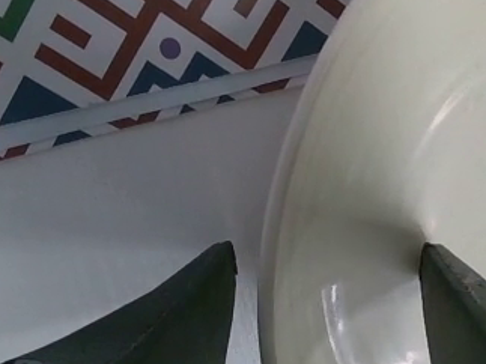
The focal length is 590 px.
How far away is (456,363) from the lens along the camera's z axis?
10.1 cm

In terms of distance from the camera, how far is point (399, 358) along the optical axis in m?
0.161

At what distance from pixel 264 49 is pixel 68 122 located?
4.7 cm

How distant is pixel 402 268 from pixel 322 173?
1.55 inches

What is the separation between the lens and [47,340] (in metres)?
0.160

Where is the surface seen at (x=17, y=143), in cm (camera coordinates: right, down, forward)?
(-4.9, -0.8, 13.9)

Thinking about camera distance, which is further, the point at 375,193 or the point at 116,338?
the point at 375,193

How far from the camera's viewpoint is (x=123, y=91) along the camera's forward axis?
0.137 m

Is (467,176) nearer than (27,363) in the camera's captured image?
No

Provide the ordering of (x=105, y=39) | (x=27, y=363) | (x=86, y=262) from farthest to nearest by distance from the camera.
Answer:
(x=86, y=262) > (x=105, y=39) > (x=27, y=363)

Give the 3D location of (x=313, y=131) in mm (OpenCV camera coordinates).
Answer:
(16, -11, 132)

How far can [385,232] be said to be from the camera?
15.0 cm

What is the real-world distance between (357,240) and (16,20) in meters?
0.091

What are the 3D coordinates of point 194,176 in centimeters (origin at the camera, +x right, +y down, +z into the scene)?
(-1.1, -0.1, 14.7)

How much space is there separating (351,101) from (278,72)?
0.062 ft

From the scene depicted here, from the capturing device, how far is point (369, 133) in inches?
5.44

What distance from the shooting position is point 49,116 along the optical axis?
5.39 inches

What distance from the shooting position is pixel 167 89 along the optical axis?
0.138m

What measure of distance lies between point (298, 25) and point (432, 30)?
0.031m

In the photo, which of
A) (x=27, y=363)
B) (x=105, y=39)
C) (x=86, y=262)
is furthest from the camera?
(x=86, y=262)

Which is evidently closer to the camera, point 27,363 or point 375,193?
point 27,363

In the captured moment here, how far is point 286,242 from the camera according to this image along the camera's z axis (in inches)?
5.45
